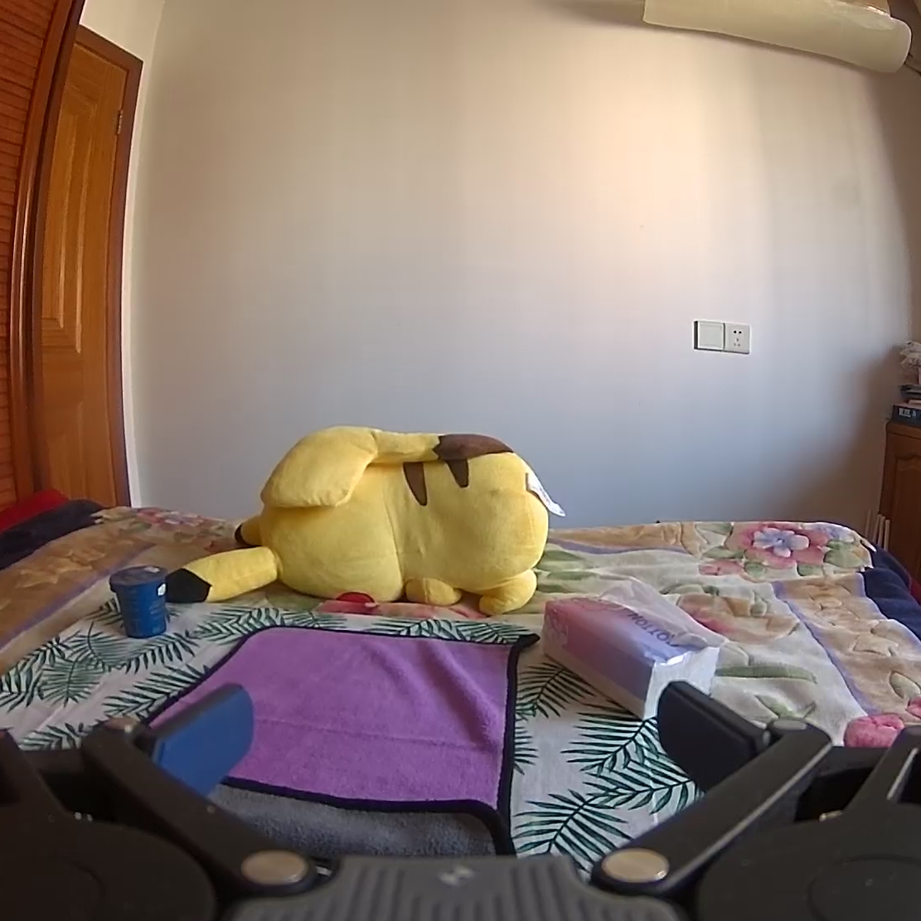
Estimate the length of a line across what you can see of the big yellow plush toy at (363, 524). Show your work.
Actual size ~ 21.6 cm
Edges: (361, 592), (367, 428)
Size in the image = sqrt((367 - 361)**2 + (592 - 428)**2) = 164 px
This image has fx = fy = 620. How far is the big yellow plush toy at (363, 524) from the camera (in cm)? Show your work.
Distance = focal length * actual size / size in the image = 620 * 21.6 / 164 = 81.7 cm
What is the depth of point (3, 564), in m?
0.738
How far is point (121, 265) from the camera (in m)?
1.725
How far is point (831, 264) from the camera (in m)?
1.476
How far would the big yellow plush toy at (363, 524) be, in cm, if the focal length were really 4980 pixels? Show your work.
Distance = focal length * actual size / size in the image = 4980 * 21.6 / 164 = 655.9 cm
